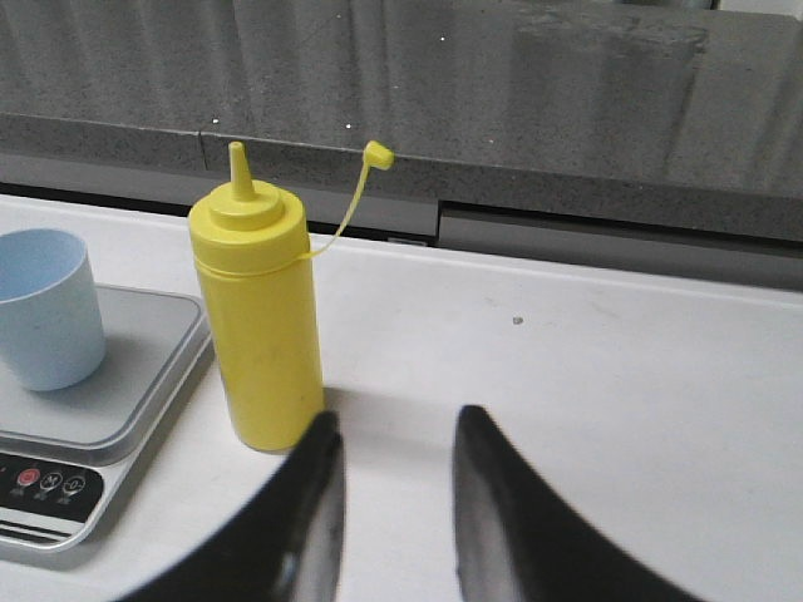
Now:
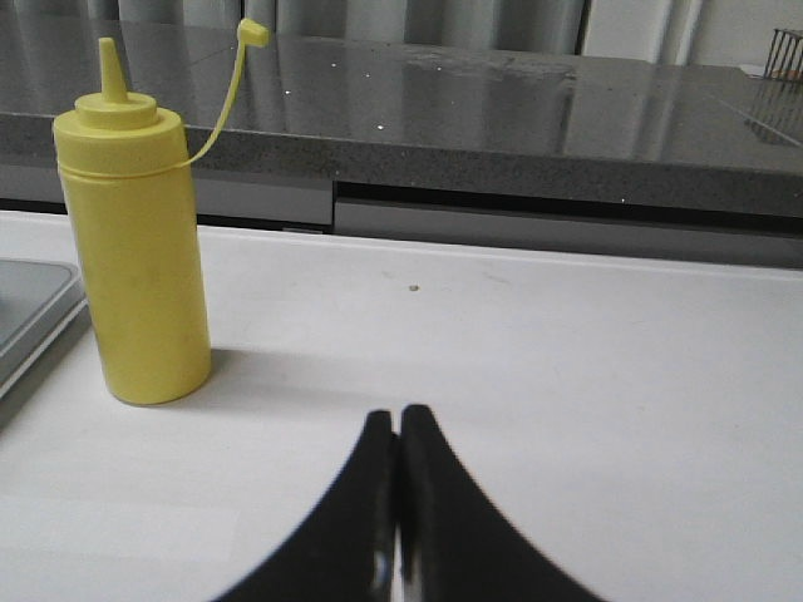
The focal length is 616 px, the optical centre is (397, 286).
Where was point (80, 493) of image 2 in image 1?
hidden
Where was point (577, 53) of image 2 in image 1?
[713, 8]
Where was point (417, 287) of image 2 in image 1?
[521, 320]
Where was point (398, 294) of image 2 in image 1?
[502, 327]
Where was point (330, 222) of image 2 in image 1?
[435, 235]
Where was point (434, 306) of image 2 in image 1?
[538, 345]
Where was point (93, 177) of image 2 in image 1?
[226, 277]
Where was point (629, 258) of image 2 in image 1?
[753, 288]
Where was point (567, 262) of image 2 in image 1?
[683, 292]
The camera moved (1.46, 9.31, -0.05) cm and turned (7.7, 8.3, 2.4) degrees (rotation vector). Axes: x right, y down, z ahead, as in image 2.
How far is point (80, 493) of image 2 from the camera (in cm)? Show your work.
Same point in image 1: hidden, so can't triangulate
Estimated depth ≈ 31.0 cm
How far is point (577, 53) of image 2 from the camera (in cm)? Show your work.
Same point in image 1: (713, 8)
Lens distortion: small
Corrected for the turn = (713, 8) rotated by (-7.7, -8.3, -2.4) degrees = (587, 105)
Disparity in y = 105 - 53 = 52 px
Pixels from centre = 105 - 286 = -181 px
Depth = (focal length × move down - pixels from centre × move ahead) / disparity = (616 × 9.31 - (-181) × (-0.05)) / 52 = (5734.96 - 9.05) / 52 = 5725.91 / 52 = 110.1 cm
